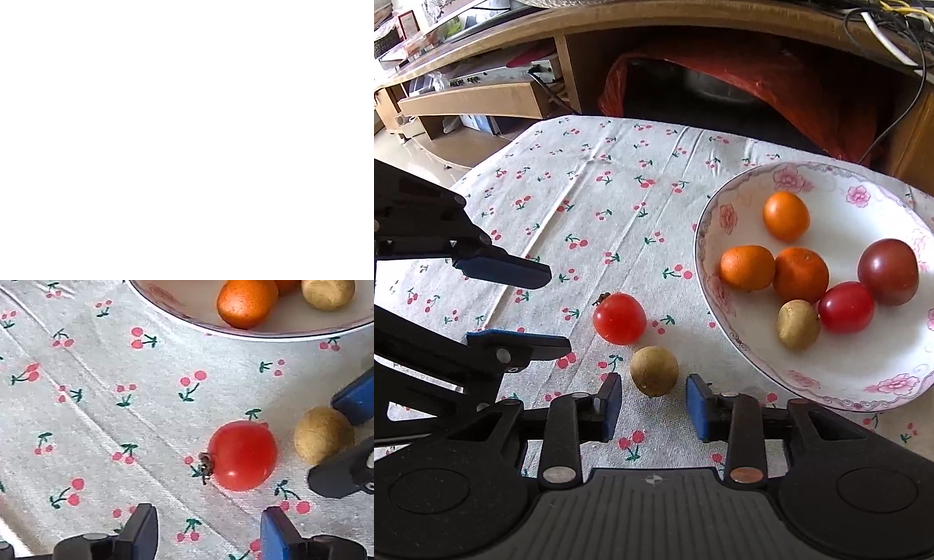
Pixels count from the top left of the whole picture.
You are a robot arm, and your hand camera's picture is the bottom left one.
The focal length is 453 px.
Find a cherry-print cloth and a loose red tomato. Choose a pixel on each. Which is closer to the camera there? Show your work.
Cherry-print cloth: at (59, 413), depth ≈ 21.6 cm
Loose red tomato: at (242, 455), depth ≈ 17.1 cm
Depths: 17.1 < 21.6
Closer: loose red tomato
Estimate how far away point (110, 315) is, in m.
0.244
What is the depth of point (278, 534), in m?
0.120
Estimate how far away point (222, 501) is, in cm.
18.5
